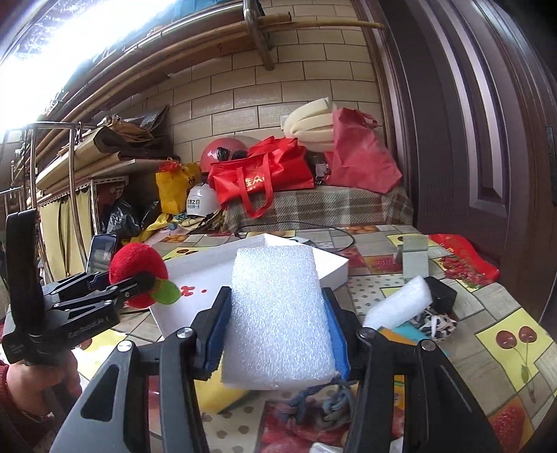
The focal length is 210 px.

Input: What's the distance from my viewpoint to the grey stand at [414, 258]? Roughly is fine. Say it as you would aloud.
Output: Three hundred thirty-five millimetres
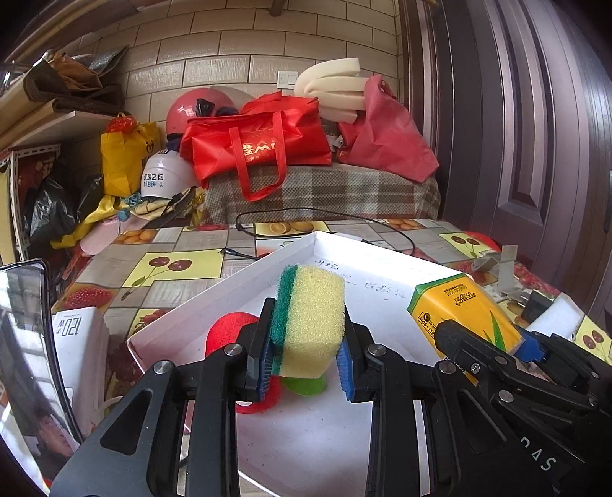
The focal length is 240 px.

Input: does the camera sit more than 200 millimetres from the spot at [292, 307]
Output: No
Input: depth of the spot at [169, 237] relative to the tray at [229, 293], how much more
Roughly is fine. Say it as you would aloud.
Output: One hundred ninety-four millimetres
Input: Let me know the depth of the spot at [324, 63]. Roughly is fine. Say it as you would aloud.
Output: Five hundred forty-five millimetres
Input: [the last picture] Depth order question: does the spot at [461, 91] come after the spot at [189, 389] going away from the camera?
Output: Yes
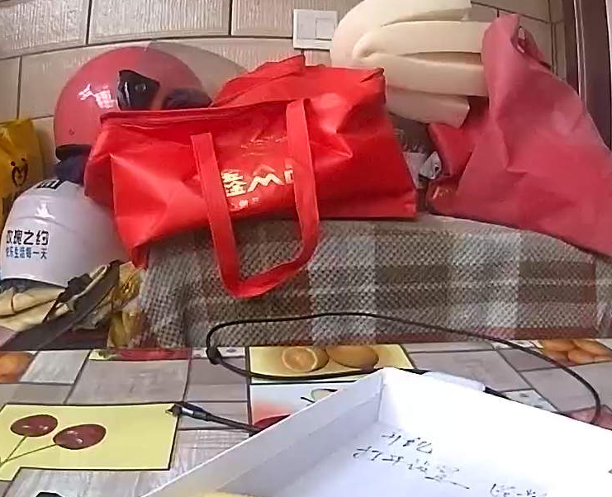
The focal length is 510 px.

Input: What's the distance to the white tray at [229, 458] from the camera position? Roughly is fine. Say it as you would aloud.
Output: Two hundred twenty-six millimetres
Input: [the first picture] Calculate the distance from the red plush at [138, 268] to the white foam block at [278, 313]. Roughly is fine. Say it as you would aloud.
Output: One hundred fifty-seven millimetres
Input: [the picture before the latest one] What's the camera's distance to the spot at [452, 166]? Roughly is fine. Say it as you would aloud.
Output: Six hundred forty-nine millimetres
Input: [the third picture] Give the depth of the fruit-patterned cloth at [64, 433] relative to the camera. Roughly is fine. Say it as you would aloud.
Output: Three hundred twenty-two millimetres
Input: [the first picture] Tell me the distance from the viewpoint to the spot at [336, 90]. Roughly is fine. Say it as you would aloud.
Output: Nine hundred twenty-eight millimetres
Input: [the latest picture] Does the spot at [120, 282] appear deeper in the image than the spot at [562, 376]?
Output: Yes
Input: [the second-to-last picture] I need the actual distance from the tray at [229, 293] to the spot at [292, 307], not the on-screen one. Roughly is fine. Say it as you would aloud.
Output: One hundred fifty-eight millimetres
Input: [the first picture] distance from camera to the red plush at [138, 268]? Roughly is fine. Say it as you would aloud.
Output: One hundred seventy-nine millimetres
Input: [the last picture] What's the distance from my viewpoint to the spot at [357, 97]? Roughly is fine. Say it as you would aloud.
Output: Six hundred seventeen millimetres
